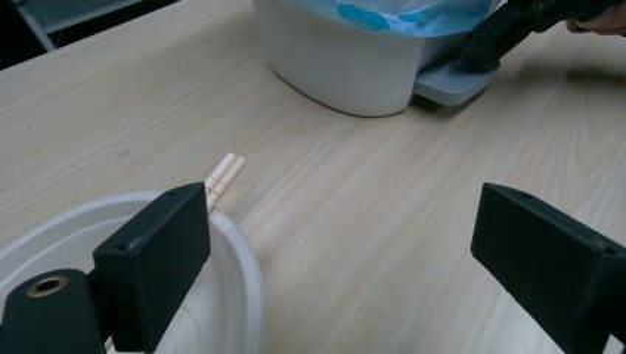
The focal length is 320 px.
**What's the depth to point (524, 229)?**
Close to 7.8 centimetres.

**What's the camera depth reading for the grey pedal?**
23.5 centimetres or so.

**Next, the distance between point (347, 193) and point (533, 89).**
About 19.5 centimetres apart.

